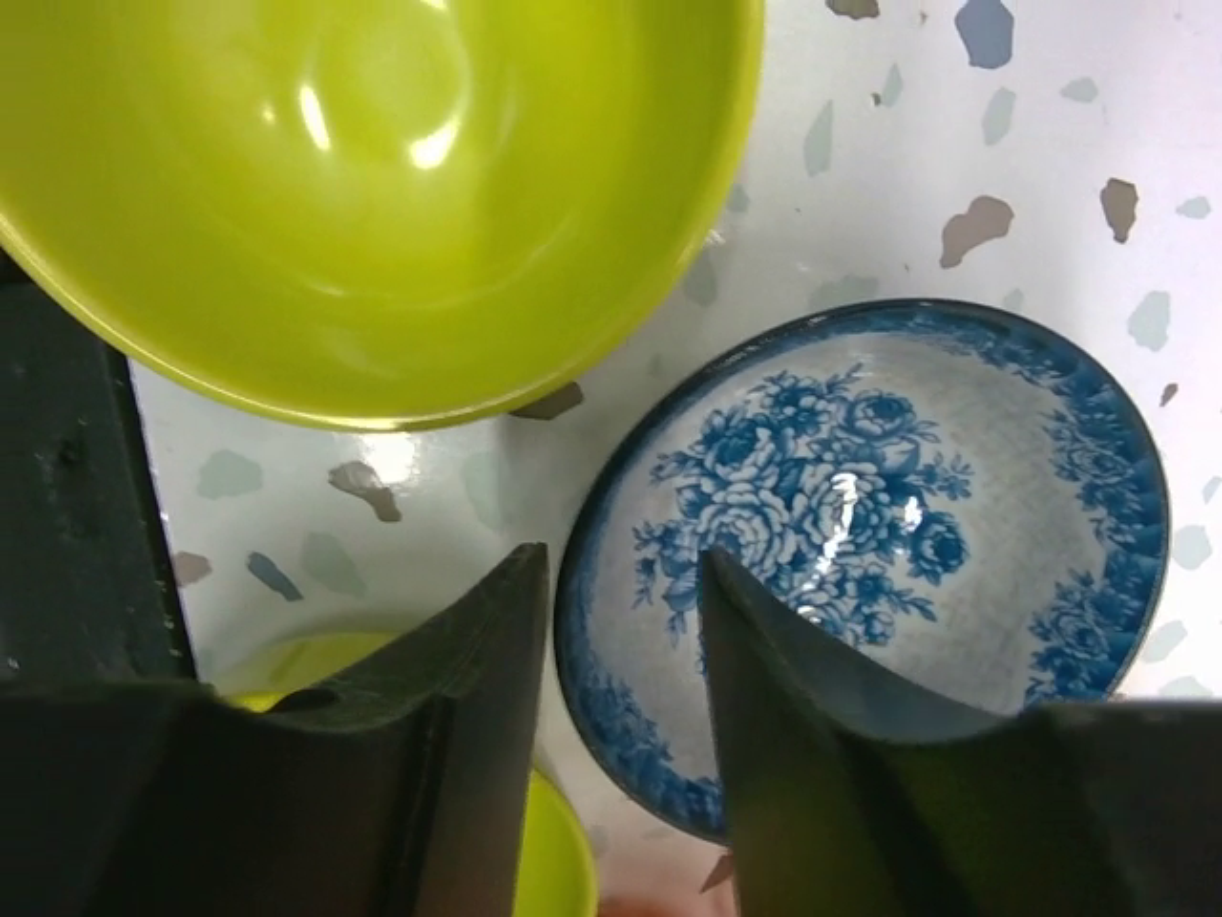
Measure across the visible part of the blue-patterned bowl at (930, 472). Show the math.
True span ≈ 11.3 cm
Edge pixels: (559, 651), (1147, 436)
Span in pixels = sqrt((1147 - 559)^2 + (651 - 436)^2) = 626 px
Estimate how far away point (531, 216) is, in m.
0.138
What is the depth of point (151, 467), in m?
0.172
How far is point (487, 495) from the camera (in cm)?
18.4
